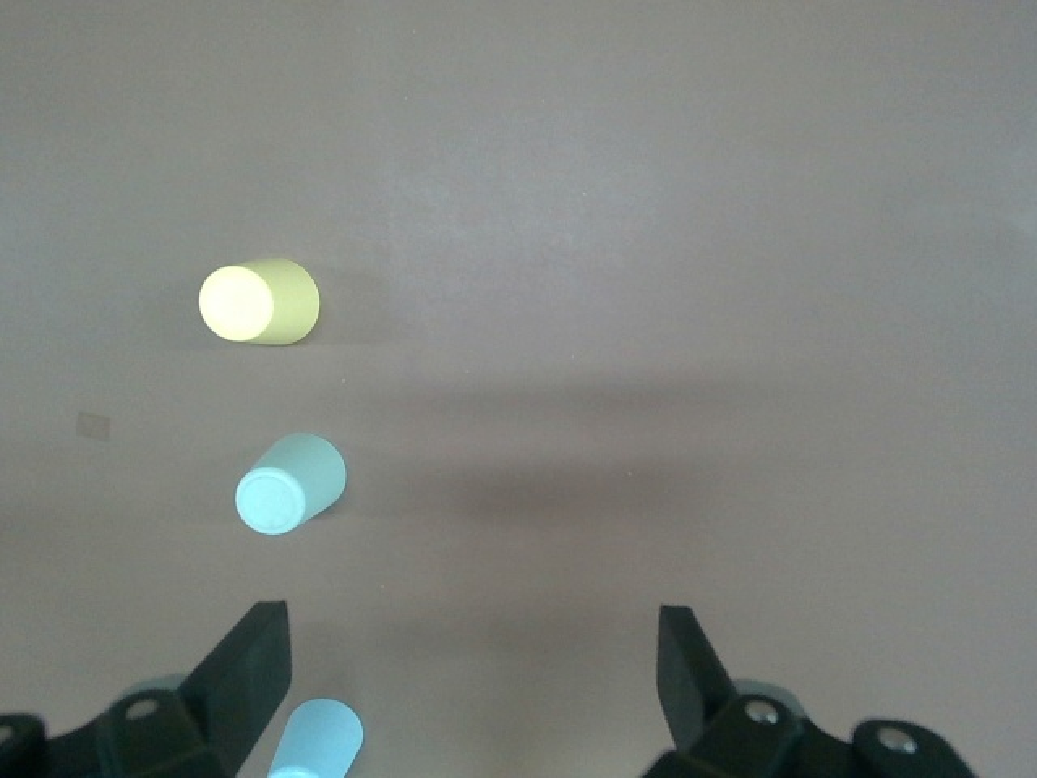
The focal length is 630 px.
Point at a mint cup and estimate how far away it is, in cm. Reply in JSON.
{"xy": [297, 478], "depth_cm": 49.8}
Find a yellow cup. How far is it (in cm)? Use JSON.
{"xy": [261, 300], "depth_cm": 46.9}
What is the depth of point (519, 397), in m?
0.561
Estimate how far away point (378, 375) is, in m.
0.560
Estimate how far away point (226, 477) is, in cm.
57.6
